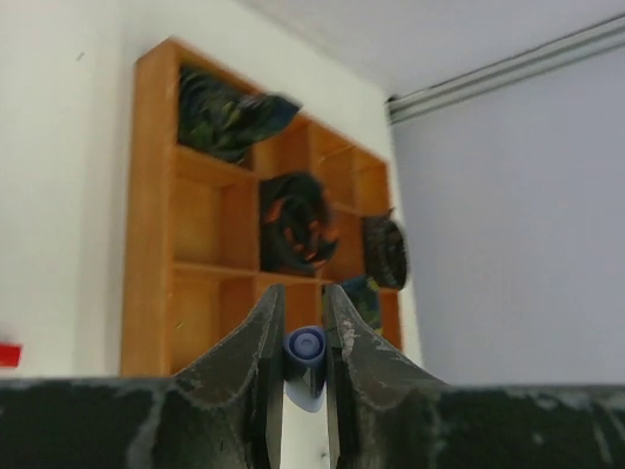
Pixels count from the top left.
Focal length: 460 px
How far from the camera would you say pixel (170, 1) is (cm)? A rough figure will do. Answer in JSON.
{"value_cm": 41}
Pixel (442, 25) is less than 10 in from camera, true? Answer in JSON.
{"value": false}
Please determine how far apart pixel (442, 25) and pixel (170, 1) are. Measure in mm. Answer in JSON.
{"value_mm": 350}
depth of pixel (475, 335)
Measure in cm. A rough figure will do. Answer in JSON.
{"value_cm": 72}
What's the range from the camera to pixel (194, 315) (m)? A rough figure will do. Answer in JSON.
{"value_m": 0.37}
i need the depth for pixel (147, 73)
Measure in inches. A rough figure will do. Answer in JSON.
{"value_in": 14}
